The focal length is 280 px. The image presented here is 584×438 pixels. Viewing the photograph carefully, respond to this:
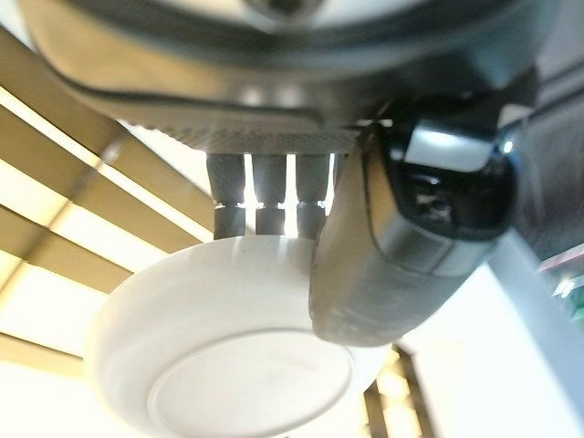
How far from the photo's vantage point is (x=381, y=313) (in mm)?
68

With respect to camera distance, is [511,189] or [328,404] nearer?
[511,189]

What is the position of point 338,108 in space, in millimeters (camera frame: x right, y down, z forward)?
(7, -25, 58)

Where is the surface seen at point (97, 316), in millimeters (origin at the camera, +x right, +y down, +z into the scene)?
(-71, 30, 96)

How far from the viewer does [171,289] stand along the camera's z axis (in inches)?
3.51

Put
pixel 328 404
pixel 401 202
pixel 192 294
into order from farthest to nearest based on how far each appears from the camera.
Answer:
pixel 328 404 > pixel 192 294 > pixel 401 202

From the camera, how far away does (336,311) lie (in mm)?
75

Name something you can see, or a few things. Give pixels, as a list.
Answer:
- plate [219,365]

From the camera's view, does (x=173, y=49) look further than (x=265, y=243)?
No

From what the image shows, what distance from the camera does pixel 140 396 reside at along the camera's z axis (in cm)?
9.8

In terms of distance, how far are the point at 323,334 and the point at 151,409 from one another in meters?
0.072

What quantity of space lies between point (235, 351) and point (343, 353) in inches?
1.63

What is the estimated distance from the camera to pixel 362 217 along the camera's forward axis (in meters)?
0.055

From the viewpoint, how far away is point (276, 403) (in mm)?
122

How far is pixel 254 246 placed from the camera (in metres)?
0.093

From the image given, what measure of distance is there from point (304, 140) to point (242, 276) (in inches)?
1.84

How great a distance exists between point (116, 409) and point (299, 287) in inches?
3.09

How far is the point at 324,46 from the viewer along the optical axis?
0.161 ft
